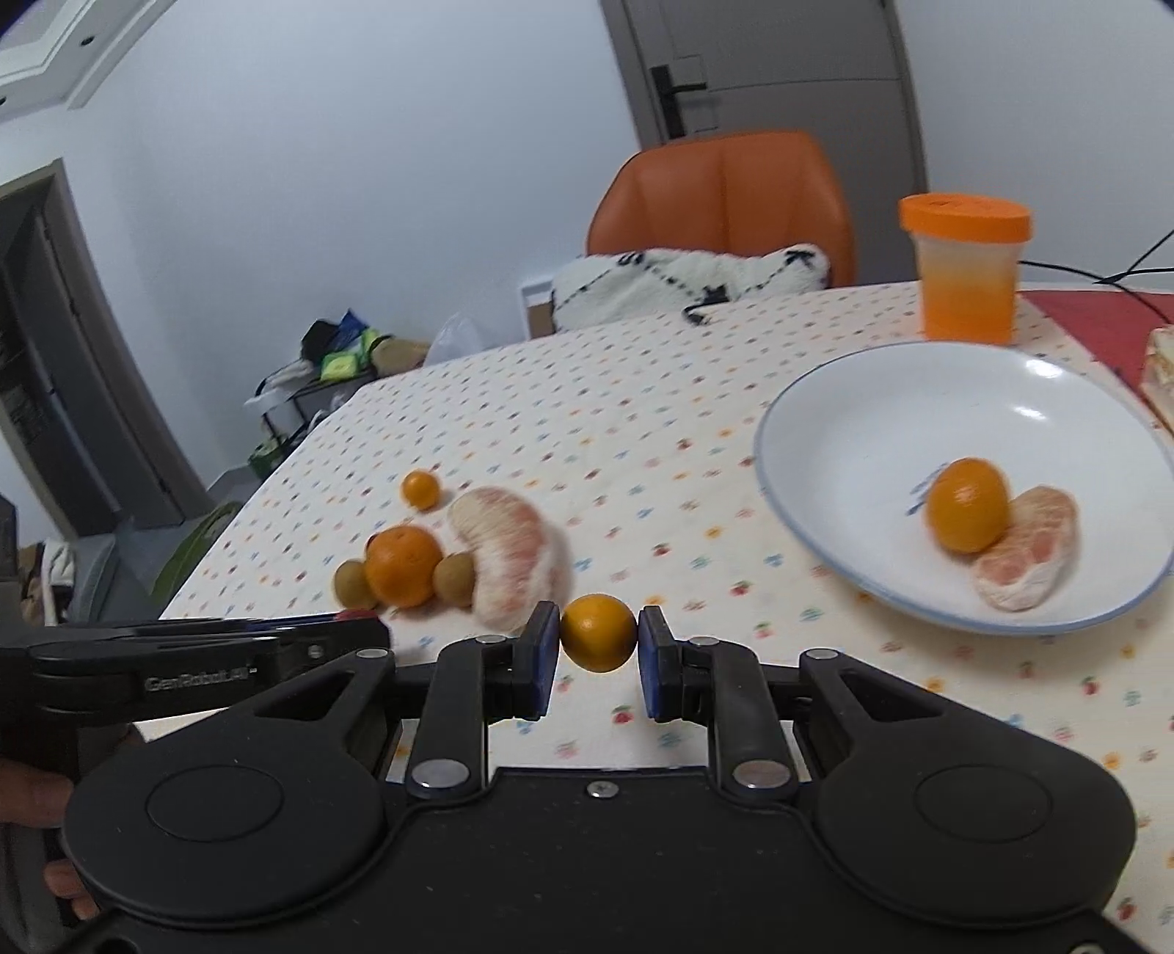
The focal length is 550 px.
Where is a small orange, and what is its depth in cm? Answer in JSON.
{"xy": [596, 630], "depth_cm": 13.1}
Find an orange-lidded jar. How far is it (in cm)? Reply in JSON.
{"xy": [968, 240], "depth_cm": 27.6}
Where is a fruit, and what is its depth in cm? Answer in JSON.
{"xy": [968, 501], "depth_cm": 17.7}
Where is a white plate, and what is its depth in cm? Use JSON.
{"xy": [850, 445], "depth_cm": 26.3}
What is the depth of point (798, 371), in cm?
36.3
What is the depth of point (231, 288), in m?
1.797
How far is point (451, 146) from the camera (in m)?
1.466
